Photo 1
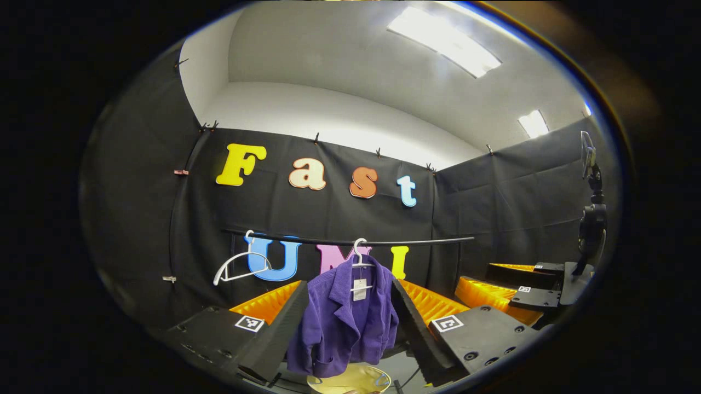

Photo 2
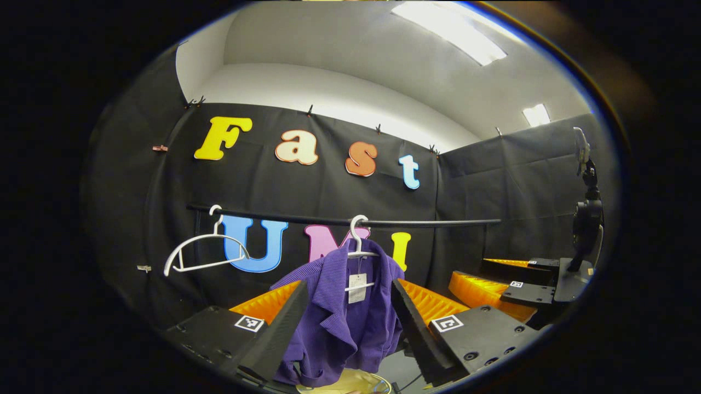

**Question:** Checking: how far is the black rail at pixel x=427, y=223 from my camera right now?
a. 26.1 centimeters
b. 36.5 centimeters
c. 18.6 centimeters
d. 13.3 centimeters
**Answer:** b

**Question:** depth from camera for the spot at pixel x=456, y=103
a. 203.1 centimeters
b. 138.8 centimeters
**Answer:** a

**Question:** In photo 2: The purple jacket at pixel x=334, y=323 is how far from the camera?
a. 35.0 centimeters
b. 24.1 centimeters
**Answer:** b

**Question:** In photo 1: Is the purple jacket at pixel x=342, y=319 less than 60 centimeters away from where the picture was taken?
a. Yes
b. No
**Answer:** a

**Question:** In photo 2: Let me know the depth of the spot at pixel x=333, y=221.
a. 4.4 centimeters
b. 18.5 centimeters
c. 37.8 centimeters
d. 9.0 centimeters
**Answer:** c

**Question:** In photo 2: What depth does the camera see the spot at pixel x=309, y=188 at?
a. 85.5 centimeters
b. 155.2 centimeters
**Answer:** a

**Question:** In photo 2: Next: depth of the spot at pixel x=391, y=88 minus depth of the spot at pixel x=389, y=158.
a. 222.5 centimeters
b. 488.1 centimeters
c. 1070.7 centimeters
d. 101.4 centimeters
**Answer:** d

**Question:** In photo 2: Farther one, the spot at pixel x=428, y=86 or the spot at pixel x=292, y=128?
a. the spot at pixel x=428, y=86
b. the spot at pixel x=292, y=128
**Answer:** a

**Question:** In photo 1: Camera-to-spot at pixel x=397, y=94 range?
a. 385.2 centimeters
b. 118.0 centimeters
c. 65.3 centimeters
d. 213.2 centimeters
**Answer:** d

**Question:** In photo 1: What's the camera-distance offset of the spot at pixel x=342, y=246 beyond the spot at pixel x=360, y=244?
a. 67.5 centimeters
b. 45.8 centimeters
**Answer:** b

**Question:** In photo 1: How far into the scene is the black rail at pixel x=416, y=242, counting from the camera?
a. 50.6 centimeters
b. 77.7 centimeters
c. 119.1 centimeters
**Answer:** a

